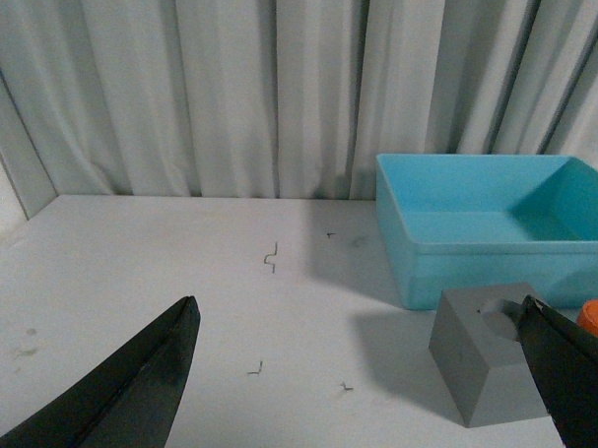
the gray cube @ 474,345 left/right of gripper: Right
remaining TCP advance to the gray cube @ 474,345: 14.3 centimeters
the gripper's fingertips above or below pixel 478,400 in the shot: Above
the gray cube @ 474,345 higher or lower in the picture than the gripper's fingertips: Lower
